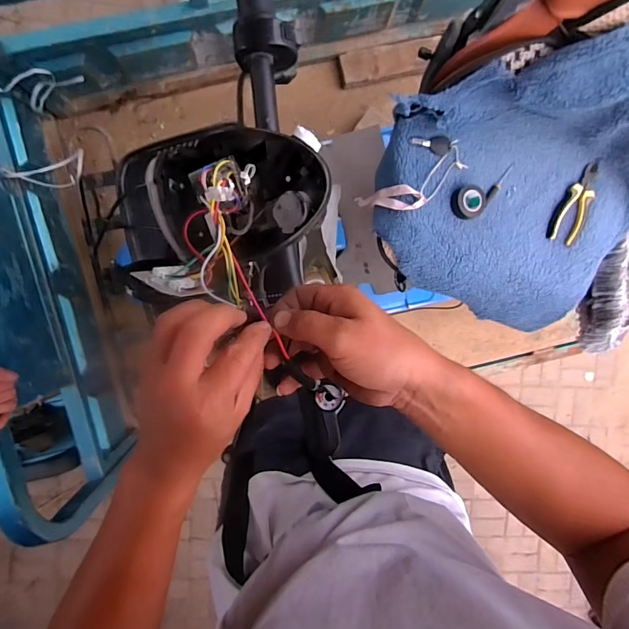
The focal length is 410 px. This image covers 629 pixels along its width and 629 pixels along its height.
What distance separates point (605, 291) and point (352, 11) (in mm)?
978

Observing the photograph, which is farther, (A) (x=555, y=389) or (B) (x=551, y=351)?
(A) (x=555, y=389)

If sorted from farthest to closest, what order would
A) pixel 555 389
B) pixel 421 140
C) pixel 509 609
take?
pixel 555 389
pixel 421 140
pixel 509 609

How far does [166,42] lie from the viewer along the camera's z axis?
104.6 centimetres

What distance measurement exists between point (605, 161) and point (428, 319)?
701 millimetres

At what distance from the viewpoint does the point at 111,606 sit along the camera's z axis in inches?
11.32

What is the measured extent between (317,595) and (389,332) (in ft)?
0.721

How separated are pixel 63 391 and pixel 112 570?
0.850 metres

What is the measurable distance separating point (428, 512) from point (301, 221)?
1.062 ft

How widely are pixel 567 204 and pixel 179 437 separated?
809 mm

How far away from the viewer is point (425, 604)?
284mm

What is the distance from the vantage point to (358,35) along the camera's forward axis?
3.899 feet

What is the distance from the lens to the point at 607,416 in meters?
2.061

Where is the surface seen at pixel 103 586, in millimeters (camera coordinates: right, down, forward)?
(-150, 194, 290)

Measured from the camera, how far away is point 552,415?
82.79 inches

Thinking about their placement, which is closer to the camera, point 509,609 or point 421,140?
point 509,609

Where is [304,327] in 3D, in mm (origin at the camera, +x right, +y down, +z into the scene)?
(-7, 9, 280)

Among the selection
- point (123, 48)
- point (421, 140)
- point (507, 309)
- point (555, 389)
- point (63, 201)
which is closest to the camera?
point (421, 140)

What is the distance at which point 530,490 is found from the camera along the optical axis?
311mm

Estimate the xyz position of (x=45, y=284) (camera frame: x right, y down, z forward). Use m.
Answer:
(-0.640, -0.071, 0.970)

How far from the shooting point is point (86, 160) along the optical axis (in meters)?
1.233

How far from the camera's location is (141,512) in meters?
0.291

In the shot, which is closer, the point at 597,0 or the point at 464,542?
the point at 464,542
